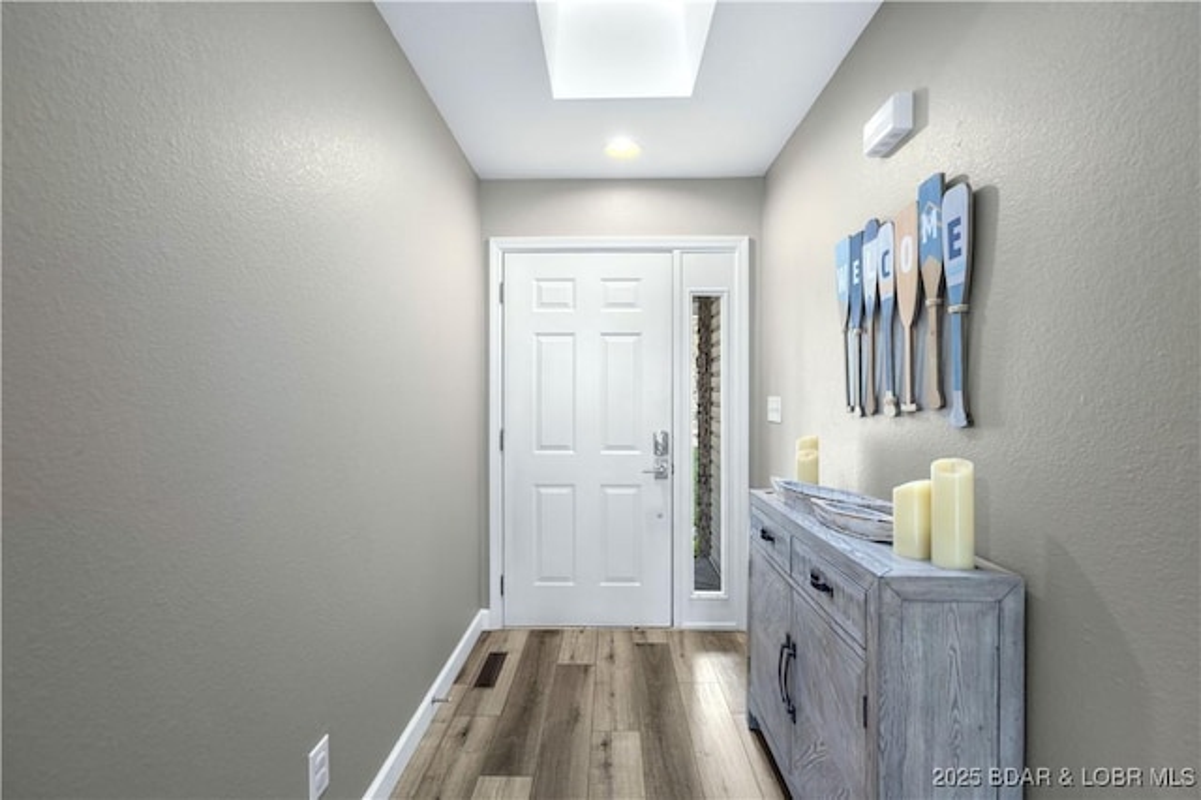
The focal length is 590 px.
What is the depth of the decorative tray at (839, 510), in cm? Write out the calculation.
Edge pixels: (773, 490), (893, 519)
Real size ≈ 33.4 cm
Apparent size = √((893 - 773)² + (519 - 490)²) = 123 px
Distance from the camera = focal length × real size / apparent size = 590 × 33.4 / 123 = 160.2 cm
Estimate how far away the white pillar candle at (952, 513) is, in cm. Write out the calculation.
Edge pixels: (953, 458), (952, 569)
Real size ≈ 23.0 cm
Apparent size = √((953 - 952)² + (569 - 458)²) = 111 px
Distance from the camera = focal length × real size / apparent size = 590 × 23.0 / 111 = 122.3 cm
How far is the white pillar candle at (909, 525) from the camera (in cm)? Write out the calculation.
Edge pixels: (911, 481), (911, 559)
Real size ≈ 17.3 cm
Apparent size = 559 - 481 = 78 px
Distance from the camera = focal length × real size / apparent size = 590 × 17.3 / 78 = 130.9 cm
